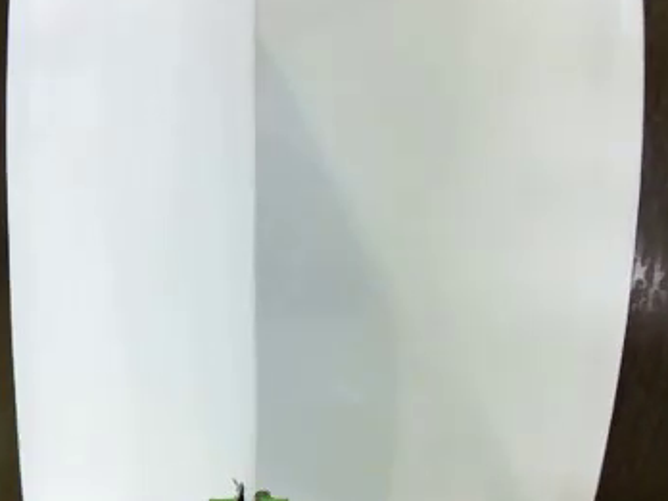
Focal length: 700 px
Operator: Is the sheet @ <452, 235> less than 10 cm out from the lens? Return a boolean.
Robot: false
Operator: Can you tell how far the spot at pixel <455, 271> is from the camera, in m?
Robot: 0.168 m
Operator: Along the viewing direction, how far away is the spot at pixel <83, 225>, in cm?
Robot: 23.2 cm
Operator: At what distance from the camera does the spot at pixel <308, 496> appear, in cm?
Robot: 19.5 cm
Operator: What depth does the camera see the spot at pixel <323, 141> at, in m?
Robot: 0.184 m
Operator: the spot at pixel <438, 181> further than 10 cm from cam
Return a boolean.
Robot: true
